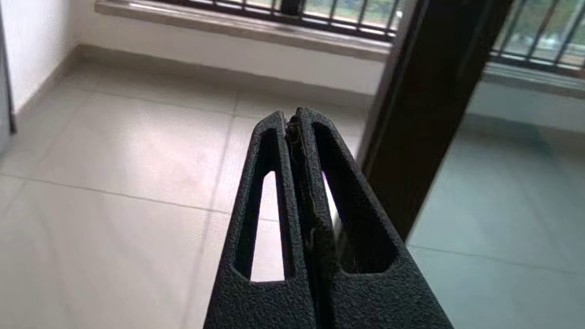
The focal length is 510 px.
direct distance the spot at pixel (285,50)–the spot at pixel (9,128) (m) = 1.10
estimated depth of the spot at pixel (5,45) (m) = 1.54
range the spot at pixel (25,24) to the spot at pixel (473,167) (m) = 1.72
Euclidean distance the spot at pixel (142,95) to the spot at pixel (5,45) (m) = 0.58
estimated depth of the spot at pixel (9,128) (m) = 1.65
distance camera to the spot at pixel (25,24) (m) = 1.65
depth of the spot at pixel (252,77) (m) = 2.21
